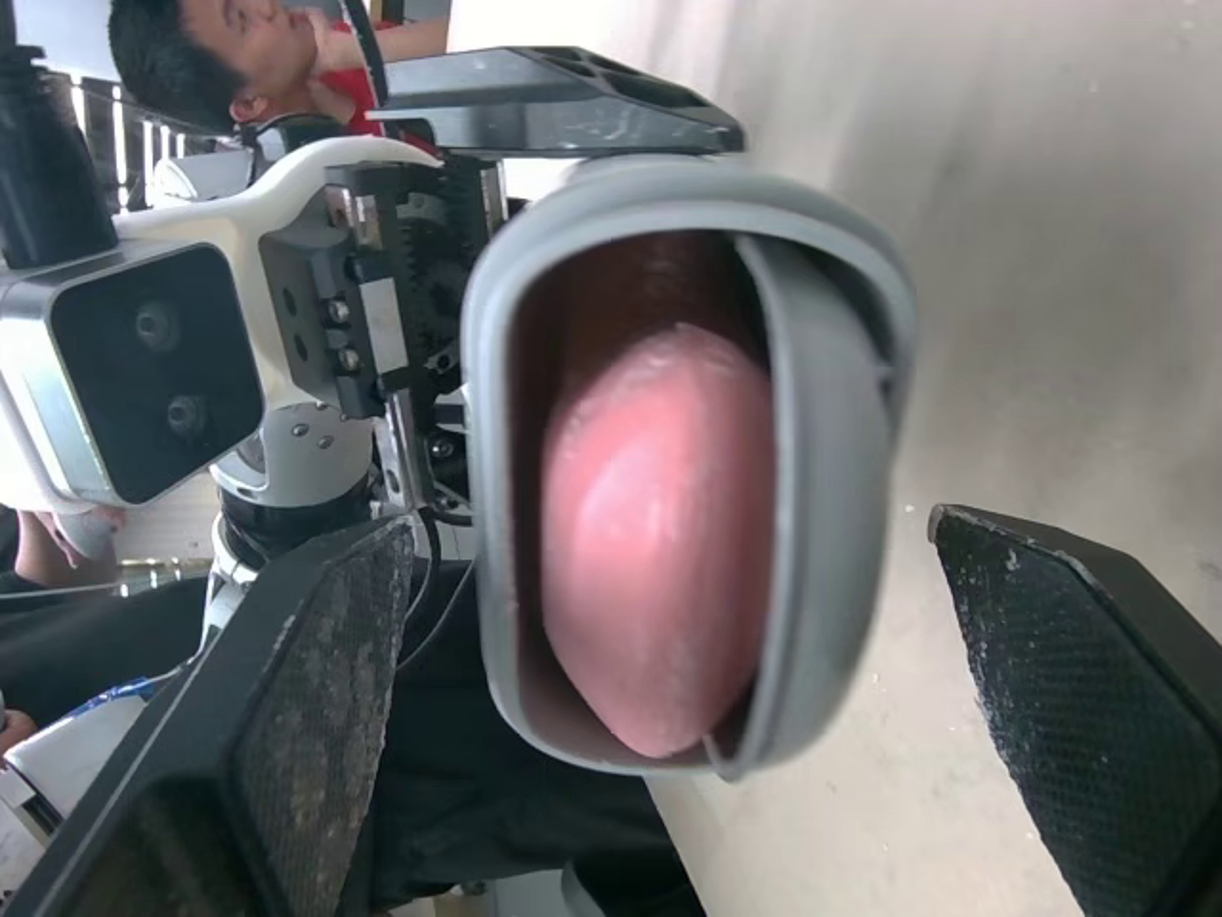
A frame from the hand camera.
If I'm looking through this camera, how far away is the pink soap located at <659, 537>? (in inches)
2.4 in
